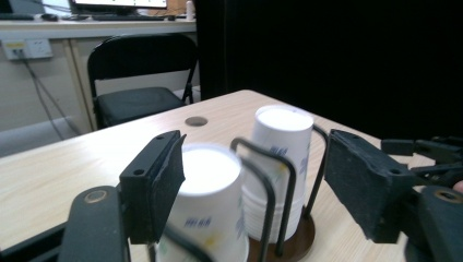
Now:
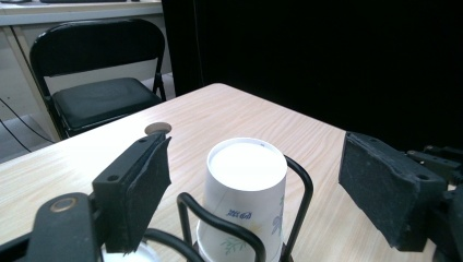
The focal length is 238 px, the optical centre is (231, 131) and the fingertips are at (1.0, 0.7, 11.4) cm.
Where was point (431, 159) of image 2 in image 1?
[437, 146]
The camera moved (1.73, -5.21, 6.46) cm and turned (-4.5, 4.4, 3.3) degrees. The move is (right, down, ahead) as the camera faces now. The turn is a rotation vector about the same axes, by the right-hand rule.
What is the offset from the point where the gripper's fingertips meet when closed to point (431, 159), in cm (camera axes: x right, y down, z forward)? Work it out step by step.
Match in image 1: (437, 146)
Lens distortion: small
With the camera's turn undone = (437, 146) rotated by (4.5, -4.4, -3.3) degrees = (407, 116)
Shift in y = 116 - 159 = -43 px
Pixels from centre = 116 - 131 = -15 px
Depth = (focal length * move down - pixels from centre * move ahead) / shift = (238 * (-5.21) - (-15) * 6.46) / (-43) = (-1239.98 - (-96.9)) / (-43) = -1143.08 / (-43) = 26.6 cm
Right of the camera ≈ 22.7 cm
Down from the camera ≈ 3.2 cm
Offset = (right, down, depth) - fingertips = (22.7, 3.2, 26.6) - (1.0, 0.7, 11.4) = (21.7, 2.5, 15.2) cm
Between the fingers? no
